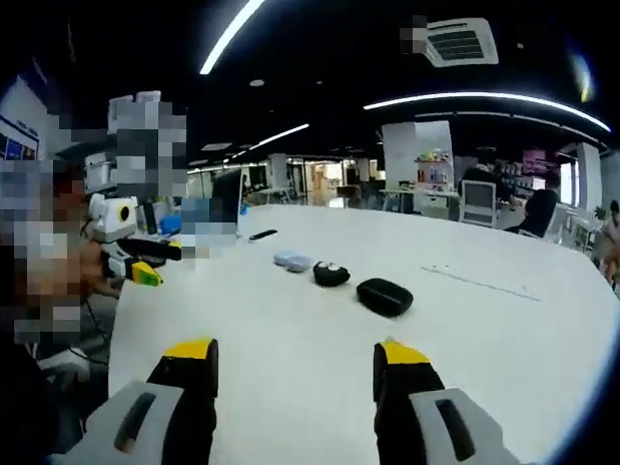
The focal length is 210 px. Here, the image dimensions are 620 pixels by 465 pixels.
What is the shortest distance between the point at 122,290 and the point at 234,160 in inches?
227.43

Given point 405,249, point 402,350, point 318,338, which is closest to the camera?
point 402,350

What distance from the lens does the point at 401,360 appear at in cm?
7.9

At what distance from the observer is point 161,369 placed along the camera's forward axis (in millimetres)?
57

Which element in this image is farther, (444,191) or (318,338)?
(444,191)

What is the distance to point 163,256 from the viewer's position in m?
0.289

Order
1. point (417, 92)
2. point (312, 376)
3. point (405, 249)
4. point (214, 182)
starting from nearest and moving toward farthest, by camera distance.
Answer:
point (312, 376) → point (405, 249) → point (214, 182) → point (417, 92)

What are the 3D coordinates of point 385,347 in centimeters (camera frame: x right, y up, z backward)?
(4.0, -5.9, -9.3)

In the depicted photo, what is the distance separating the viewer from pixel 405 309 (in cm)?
26.6

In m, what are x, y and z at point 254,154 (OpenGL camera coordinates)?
(-1.498, 2.164, -5.451)

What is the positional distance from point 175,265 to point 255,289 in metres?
0.318

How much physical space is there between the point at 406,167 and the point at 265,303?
504.6cm

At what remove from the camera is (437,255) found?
0.473 metres

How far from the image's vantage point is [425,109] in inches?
145.76

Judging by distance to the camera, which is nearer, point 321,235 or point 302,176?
point 321,235

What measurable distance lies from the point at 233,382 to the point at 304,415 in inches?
3.32

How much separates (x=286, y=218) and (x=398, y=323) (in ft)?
2.945

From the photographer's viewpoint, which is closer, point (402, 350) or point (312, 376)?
point (402, 350)

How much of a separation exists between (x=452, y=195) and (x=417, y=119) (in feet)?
9.367

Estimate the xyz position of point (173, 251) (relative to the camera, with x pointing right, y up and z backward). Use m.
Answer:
(-0.222, -0.028, -0.294)

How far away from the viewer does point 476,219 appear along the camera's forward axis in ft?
6.164

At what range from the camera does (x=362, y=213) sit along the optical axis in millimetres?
1089

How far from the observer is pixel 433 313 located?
261 millimetres
